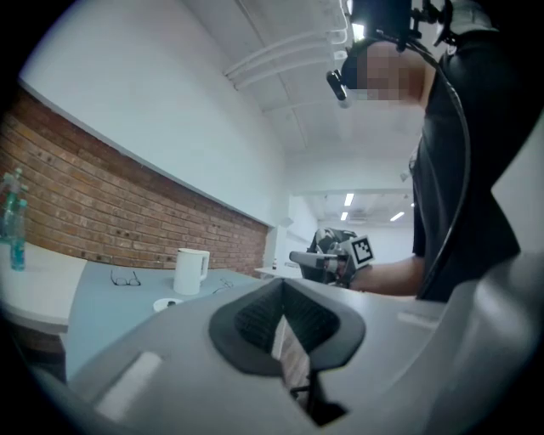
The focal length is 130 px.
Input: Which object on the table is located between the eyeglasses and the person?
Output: A white pitcher with a handle stands on the table between the eyeglasses and the person.
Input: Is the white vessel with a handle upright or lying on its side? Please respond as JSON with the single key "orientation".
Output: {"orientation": "upright"}
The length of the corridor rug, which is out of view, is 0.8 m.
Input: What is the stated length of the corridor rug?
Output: It is 0.8 m.
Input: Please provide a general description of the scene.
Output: The photo is a wide-angle view of an indoor space with a brick wall, white upper walls and ceiling lights. Several household items rest on tables to the left, while a person in dark clothing stands on the right near a hand-held device bearing a black-and-white square marker. Part of a gripper is visible in the foreground.
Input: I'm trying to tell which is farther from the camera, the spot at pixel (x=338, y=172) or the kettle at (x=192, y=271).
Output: the spot at pixel (x=338, y=172)
